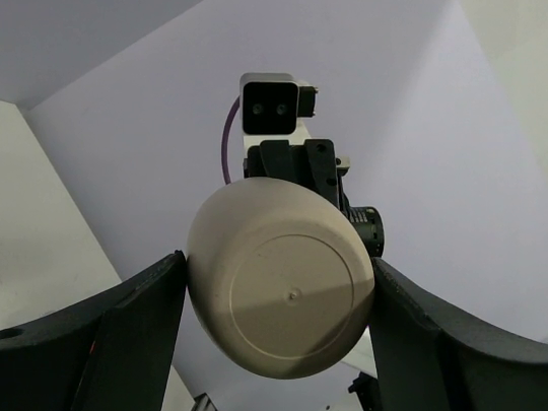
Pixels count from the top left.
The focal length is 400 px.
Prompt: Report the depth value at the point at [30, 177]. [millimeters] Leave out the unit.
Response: 719

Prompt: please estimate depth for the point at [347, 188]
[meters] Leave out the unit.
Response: 0.818

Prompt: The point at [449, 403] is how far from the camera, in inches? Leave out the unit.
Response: 2.6

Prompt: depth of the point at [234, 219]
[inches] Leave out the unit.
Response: 4.8

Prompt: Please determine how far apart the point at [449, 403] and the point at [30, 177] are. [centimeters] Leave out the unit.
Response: 80.4

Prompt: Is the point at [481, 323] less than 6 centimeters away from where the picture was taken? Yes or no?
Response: no

